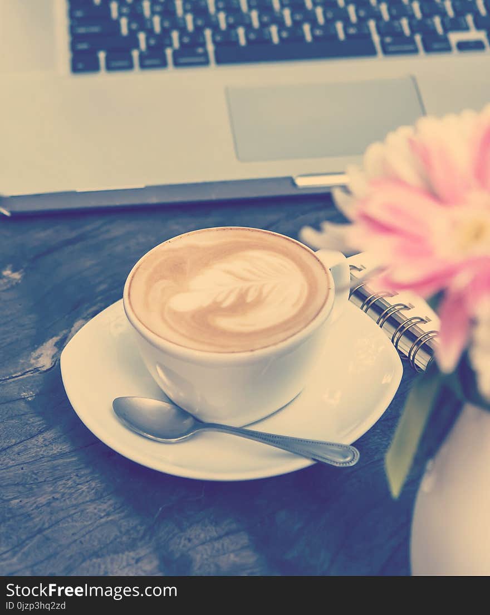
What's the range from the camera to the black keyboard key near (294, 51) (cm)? Maybe 59 centimetres.
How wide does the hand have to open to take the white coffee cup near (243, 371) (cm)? Around 8 centimetres, I'd say.
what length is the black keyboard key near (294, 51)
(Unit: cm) Roughly 9 centimetres at its longest.
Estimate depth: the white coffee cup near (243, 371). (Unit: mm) About 397 millimetres from the camera.
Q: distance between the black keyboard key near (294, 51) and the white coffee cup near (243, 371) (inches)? Straight line: 10 inches.
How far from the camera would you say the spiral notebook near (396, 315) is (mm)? 465 millimetres, roughly.
